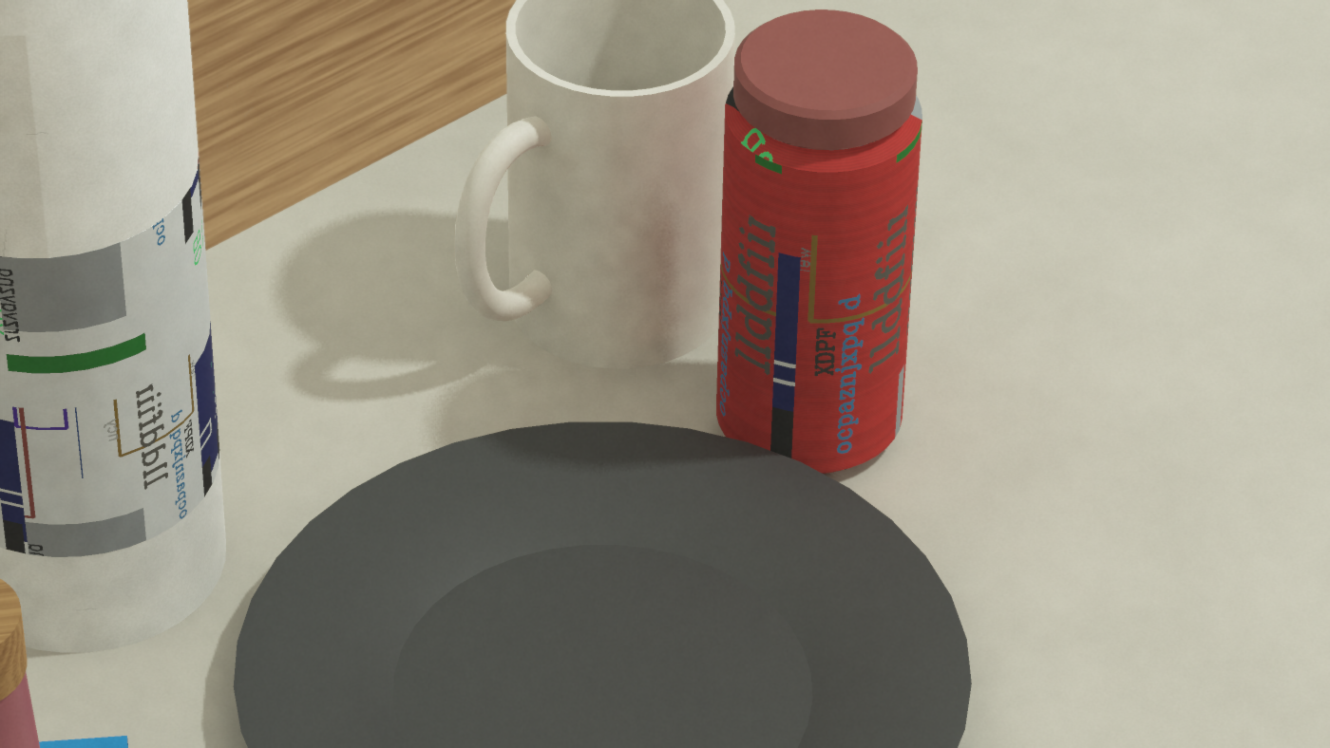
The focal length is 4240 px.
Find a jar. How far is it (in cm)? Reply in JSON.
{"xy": [818, 237], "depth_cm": 129.5}
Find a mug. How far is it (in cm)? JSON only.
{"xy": [607, 178], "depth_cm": 135.3}
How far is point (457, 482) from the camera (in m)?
1.342
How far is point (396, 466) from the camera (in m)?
1.344
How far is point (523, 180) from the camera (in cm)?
137.5
